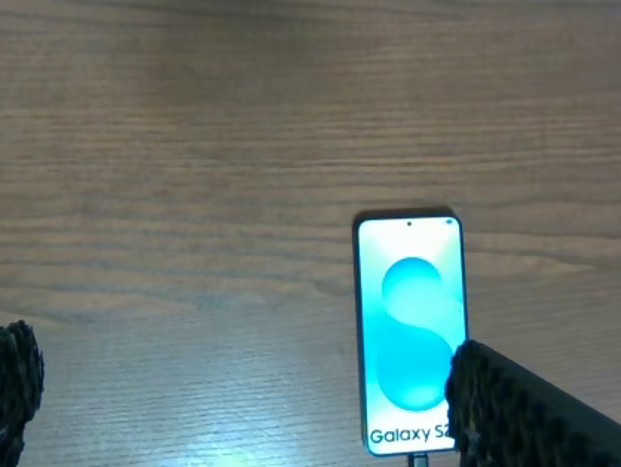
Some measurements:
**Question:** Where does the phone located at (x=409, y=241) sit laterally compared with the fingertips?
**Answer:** Probably 111 mm right.

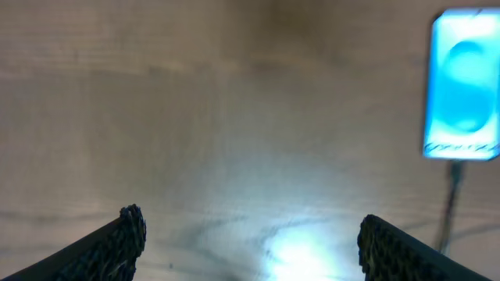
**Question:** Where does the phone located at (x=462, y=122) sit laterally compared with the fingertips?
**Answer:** Probably 231 mm right.

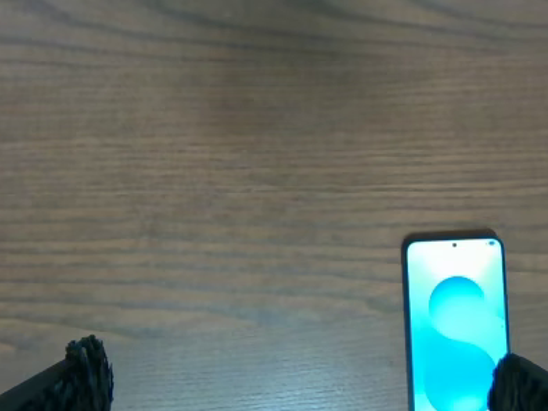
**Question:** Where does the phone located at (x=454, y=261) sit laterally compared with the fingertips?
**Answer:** Probably 111 mm right.

